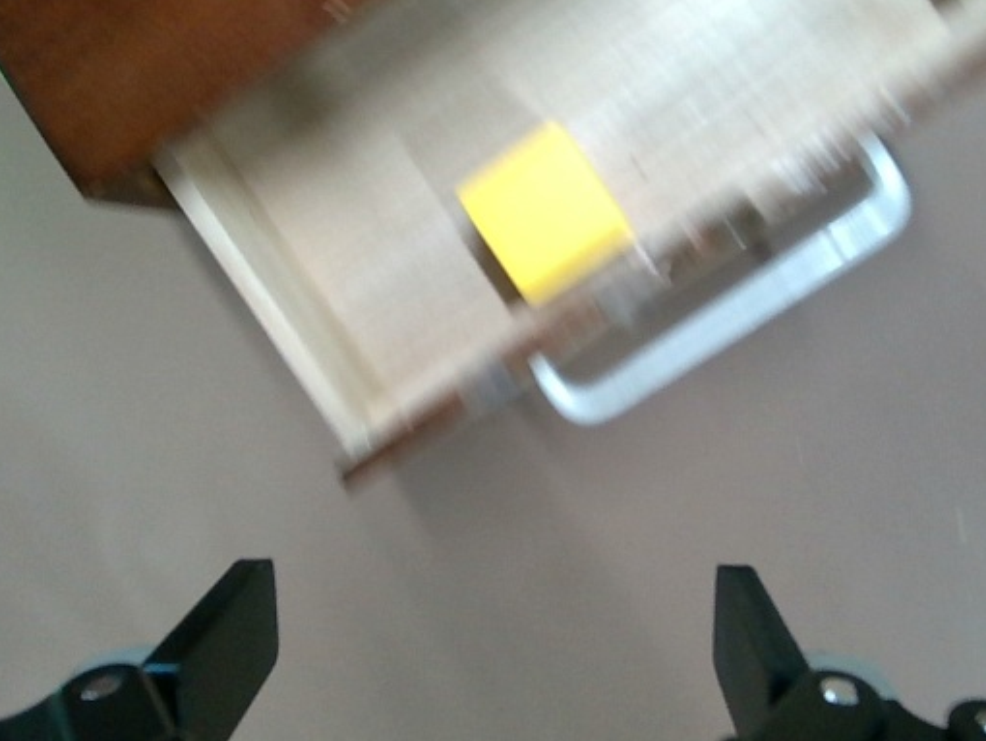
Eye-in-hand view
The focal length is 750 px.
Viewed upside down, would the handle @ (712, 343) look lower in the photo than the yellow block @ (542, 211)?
No.

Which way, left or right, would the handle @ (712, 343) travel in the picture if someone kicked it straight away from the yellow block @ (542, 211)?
Right.

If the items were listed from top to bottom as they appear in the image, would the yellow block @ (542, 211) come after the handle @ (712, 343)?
No.

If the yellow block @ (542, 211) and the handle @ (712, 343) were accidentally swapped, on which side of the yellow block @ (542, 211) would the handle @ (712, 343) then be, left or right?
Left.

